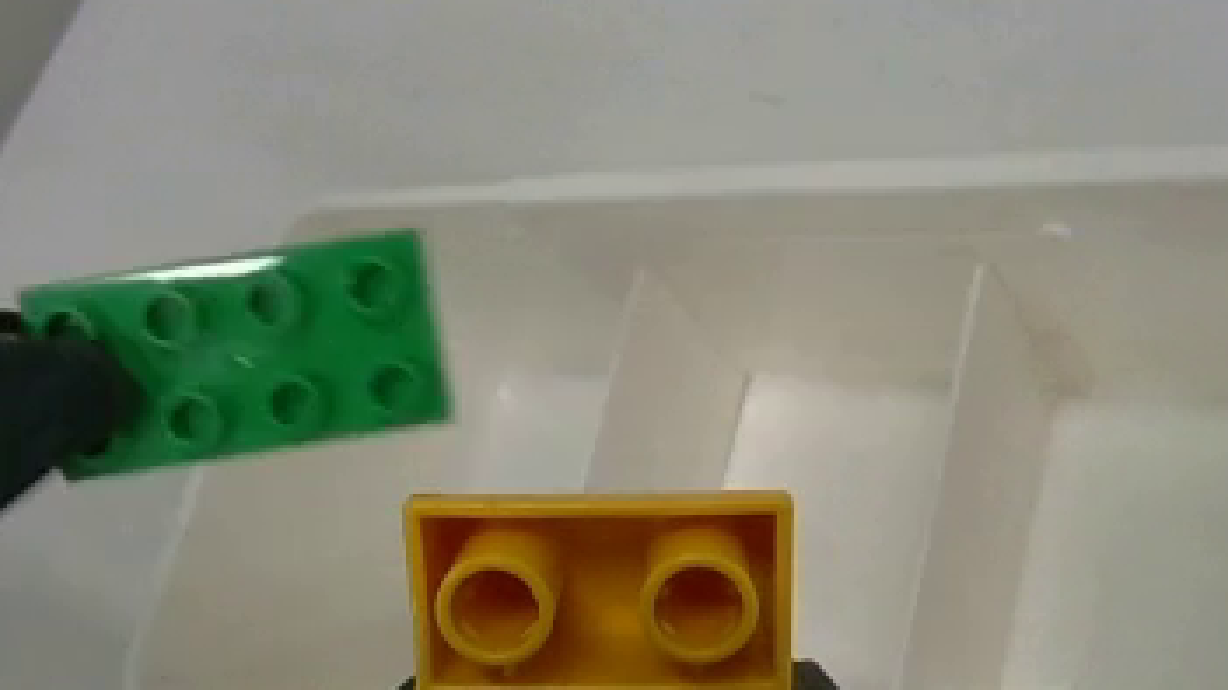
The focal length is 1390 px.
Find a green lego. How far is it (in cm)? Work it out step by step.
Location: (309, 341)
Edge pixels: (221, 261), (249, 448)
Size in the image = sqrt((249 - 221)^2 + (448 - 261)^2) = 189 px
True size: about 2.9 cm
Depth = focal length * true size / size in the image = 1390 * 2.9 / 189 = 21.3 cm
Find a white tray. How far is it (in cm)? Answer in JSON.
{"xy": [1089, 411], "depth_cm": 33.2}
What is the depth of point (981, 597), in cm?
30.8
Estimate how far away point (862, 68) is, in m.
0.403
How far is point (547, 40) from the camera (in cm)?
47.4
